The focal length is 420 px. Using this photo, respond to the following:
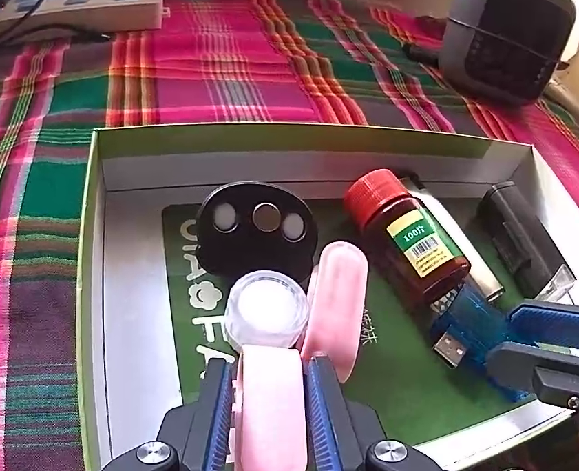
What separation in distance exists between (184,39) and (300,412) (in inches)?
11.10

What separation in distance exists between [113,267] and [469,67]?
12.70 inches

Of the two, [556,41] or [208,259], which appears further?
[556,41]

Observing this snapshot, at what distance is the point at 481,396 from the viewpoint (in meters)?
0.152

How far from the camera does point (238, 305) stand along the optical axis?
13.5cm

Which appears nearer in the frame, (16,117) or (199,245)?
(199,245)

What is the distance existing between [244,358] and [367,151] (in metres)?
0.121

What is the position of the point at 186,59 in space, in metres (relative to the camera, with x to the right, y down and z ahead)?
(-0.069, -0.122, 0.269)

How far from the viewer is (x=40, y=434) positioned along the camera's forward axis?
0.109m

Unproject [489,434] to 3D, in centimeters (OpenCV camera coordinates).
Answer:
(8.0, 7.7, 14.1)

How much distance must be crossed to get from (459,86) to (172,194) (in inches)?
11.26

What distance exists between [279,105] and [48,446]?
220mm

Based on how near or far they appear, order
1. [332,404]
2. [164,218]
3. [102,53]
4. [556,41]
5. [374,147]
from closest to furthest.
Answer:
1. [332,404]
2. [164,218]
3. [374,147]
4. [102,53]
5. [556,41]

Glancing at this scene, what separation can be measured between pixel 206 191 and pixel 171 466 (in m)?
0.131

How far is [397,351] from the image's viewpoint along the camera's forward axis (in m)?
0.157

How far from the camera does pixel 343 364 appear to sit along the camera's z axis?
0.129 meters

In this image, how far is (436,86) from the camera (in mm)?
323

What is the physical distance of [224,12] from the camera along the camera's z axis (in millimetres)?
347

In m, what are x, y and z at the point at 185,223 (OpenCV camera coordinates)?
(-0.044, -0.005, 0.175)

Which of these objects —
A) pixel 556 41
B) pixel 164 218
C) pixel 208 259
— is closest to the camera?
pixel 208 259

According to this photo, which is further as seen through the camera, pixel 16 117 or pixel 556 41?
pixel 556 41

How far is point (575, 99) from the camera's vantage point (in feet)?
1.441

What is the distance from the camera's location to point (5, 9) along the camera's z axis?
25.3 centimetres
